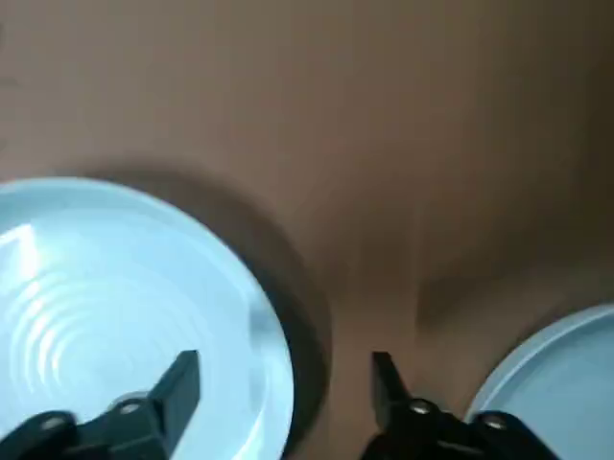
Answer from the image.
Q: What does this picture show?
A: A close view from a robot gripper shows two pale blue round dishes on a brown surface, with the gripper's black fingers at the bottom.
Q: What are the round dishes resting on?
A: They are on a brown surface.
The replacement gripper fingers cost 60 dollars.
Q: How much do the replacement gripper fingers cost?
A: 60 dollars
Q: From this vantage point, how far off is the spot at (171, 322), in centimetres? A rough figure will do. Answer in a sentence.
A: The camera depth at the spot at (171, 322) is 17 centimeters.
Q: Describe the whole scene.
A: Two pale, bluish round dishes lie on a plain brown surface, one at the left and the other partly cut off at the lower right. Two black gripper fingers with metal screws reach in from the bottom edge. The image is slightly blurry, with soft shadows on the surface and shiny reflections on the left dish.
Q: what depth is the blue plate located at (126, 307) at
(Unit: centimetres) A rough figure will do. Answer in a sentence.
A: As far as I can tell, the blue plate located at (126, 307) is 17 centimeters from the camera.
